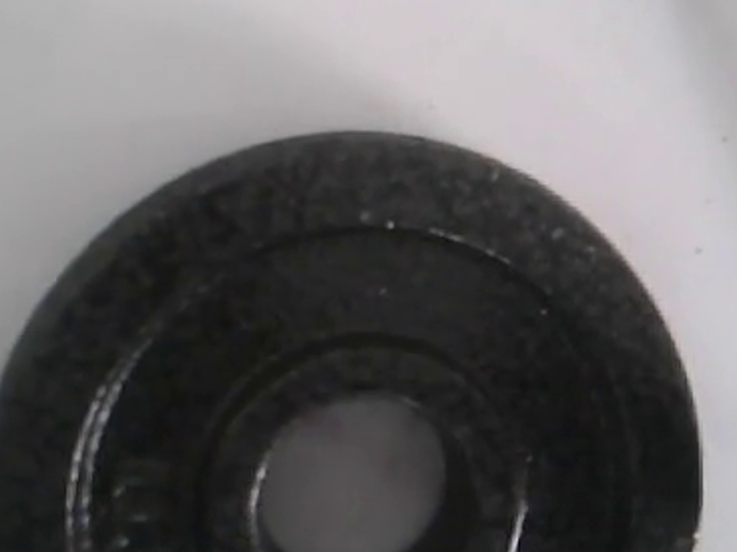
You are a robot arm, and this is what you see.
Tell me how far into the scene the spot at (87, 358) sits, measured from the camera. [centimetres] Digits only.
12.0
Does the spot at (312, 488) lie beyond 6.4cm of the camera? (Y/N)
Y
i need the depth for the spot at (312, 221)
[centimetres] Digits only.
12.7
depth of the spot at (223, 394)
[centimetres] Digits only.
12.8
